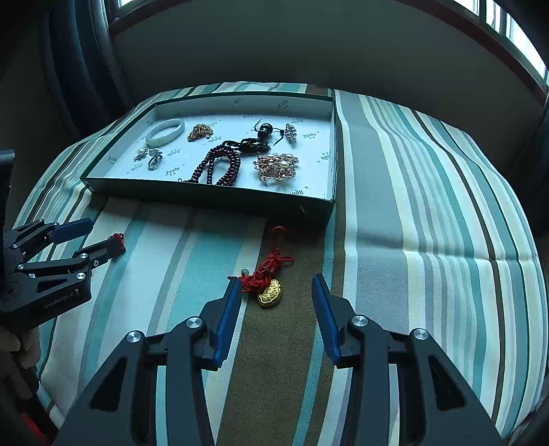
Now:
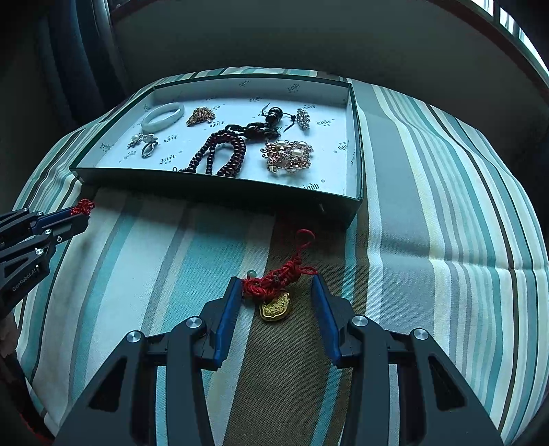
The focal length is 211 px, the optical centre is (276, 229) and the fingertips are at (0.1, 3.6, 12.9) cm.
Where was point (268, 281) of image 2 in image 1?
[260, 273]
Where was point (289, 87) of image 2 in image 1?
[279, 103]
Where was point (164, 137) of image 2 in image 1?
[167, 151]
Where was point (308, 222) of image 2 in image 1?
[293, 222]
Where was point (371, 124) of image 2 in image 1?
[353, 134]
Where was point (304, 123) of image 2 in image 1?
[292, 137]
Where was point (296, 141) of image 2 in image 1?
[284, 154]
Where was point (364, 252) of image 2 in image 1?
[341, 245]
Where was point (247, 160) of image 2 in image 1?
[242, 171]
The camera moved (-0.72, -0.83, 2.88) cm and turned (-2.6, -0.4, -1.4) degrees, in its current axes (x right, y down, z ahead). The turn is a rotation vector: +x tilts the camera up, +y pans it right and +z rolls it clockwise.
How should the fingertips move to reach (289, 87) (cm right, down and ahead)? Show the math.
In image 1: (279, 103)
Lens distortion: too large to triangulate
Estimated depth ≈ 24.1 cm
Right of the camera ≈ 1.8 cm
Down from the camera ≈ -19.6 cm
From the fingertips = (right, down, depth) - fingertips = (1.8, -19.6, 24.1) - (0.1, 3.6, 12.9) = (1.7, -23.2, 11.2) cm
Would the fingertips close on that exact spot? no
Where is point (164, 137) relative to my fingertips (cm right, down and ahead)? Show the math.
In image 1: (167, 151)
Lens distortion: too large to triangulate
Estimated depth ≈ 21.5 cm
Right of the camera ≈ -13.9 cm
Down from the camera ≈ -11.4 cm
From the fingertips = (right, down, depth) - fingertips = (-13.9, -11.4, 21.5) - (0.1, 3.6, 12.9) = (-14.0, -15.0, 8.6) cm
Would the fingertips close on that exact spot? no
